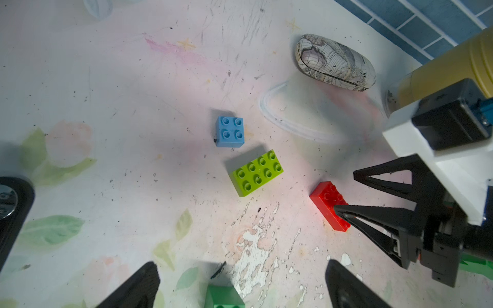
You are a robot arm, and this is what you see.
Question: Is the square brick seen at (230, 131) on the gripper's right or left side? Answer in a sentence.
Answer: Compared with the jaws, the square brick seen at (230, 131) is off to the left.

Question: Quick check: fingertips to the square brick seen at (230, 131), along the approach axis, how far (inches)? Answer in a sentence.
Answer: The approach-axis offset between the TCP and the square brick seen at (230, 131) is 5.8 inches.

